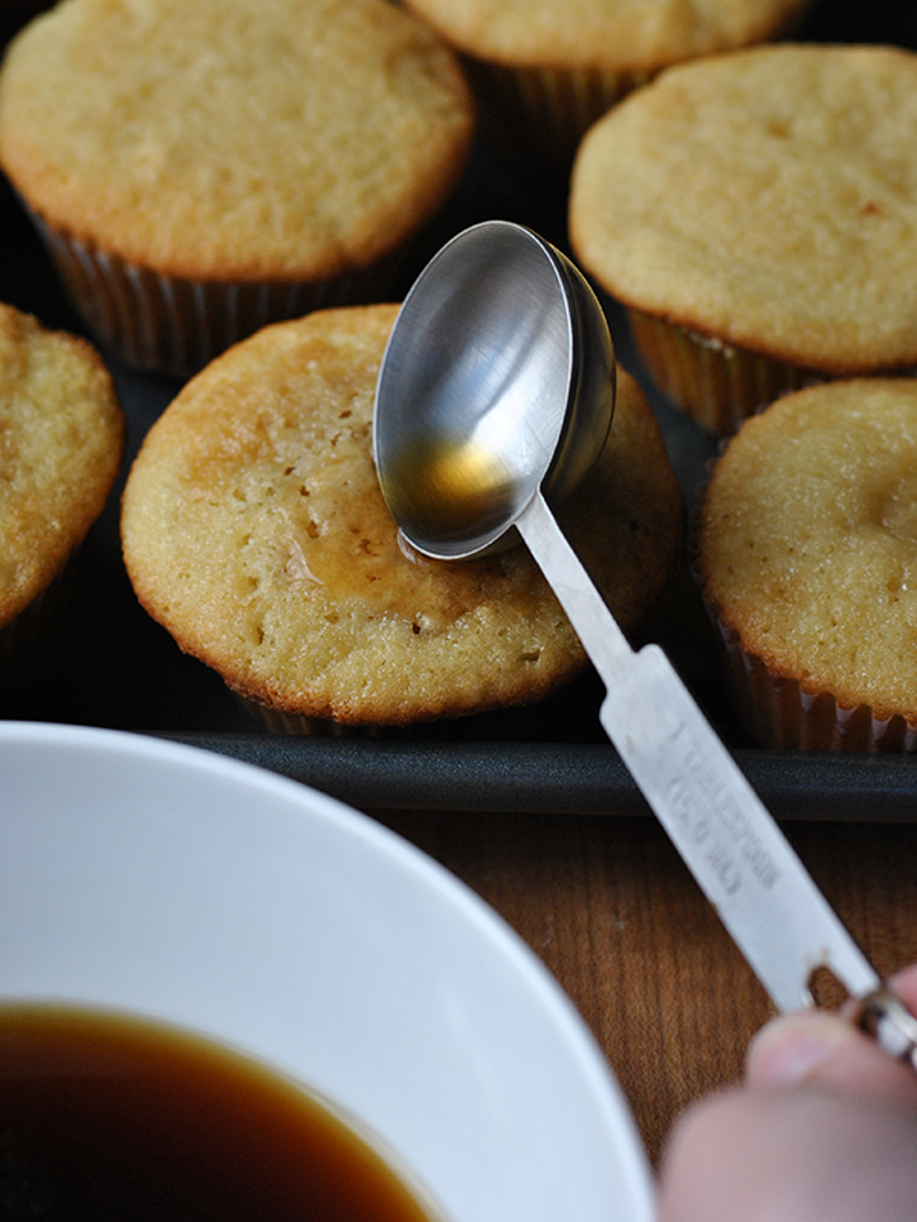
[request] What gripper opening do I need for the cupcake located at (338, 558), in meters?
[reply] 0.068 m.
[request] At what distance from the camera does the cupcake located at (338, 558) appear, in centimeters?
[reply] 25.4 cm.
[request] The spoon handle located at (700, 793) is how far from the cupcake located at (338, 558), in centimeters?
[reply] 6.9 cm.
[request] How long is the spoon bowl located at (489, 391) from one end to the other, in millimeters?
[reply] 43 mm.
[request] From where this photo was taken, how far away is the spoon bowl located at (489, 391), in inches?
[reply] 10.0 in.
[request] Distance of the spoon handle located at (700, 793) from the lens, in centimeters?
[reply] 20.3 cm.
